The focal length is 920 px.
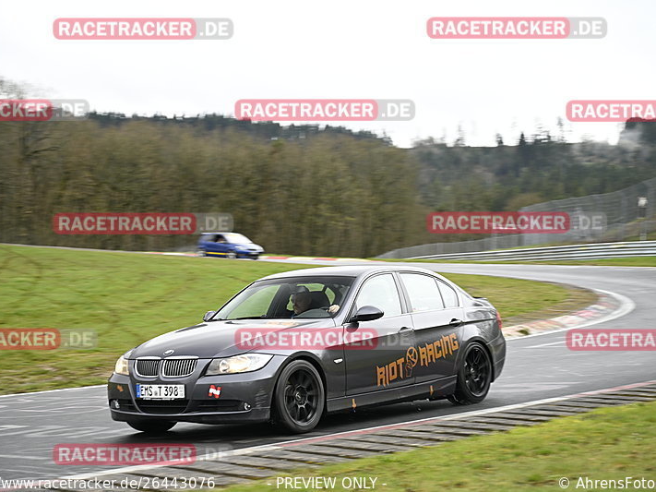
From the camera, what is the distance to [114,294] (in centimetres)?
2274

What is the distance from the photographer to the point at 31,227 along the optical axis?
6759 centimetres

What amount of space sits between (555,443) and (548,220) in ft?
176

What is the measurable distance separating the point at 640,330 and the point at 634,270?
20.3 m

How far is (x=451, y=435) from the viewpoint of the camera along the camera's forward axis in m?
7.86

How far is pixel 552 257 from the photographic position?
174 ft

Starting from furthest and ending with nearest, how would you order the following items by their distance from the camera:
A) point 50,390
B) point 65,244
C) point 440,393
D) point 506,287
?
point 65,244 → point 506,287 → point 50,390 → point 440,393

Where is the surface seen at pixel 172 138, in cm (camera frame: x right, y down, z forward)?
(-1280, -879, 7542)

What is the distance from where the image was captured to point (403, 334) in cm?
945

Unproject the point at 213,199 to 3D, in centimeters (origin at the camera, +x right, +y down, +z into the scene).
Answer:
(-961, -388, 7717)

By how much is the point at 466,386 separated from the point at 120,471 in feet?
14.9

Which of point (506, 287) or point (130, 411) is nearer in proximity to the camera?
point (130, 411)

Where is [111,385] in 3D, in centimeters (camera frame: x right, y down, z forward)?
(-202, 130, 854)

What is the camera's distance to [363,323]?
29.9 feet

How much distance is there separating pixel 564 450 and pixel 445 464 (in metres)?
0.97

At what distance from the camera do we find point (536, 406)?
9449 mm

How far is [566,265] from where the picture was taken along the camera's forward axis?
149ft

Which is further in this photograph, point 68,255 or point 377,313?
point 68,255

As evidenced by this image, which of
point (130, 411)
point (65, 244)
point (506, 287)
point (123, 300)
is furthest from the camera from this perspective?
point (65, 244)

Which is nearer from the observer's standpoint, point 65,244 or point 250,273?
point 250,273

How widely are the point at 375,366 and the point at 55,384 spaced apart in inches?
246

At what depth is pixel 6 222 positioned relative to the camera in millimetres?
63623

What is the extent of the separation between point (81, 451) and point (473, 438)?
3.27m
